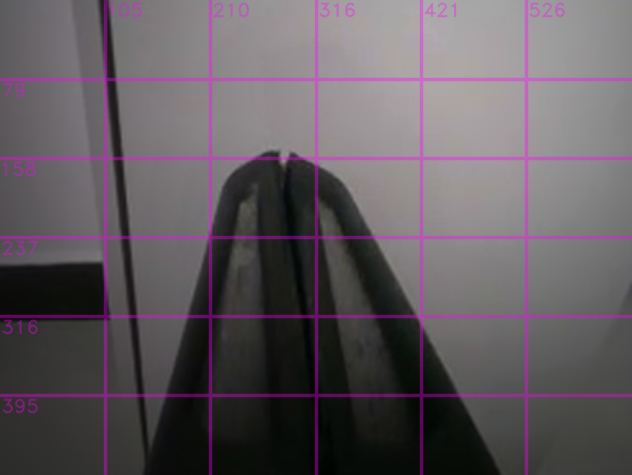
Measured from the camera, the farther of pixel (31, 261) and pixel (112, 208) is pixel (31, 261).
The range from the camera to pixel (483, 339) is forty-five centimetres.
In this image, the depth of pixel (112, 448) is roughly seventy-one centimetres.
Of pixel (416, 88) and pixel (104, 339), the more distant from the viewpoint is pixel (104, 339).
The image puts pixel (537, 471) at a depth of fifty-six centimetres.
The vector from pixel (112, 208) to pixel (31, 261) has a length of forty-five centimetres.
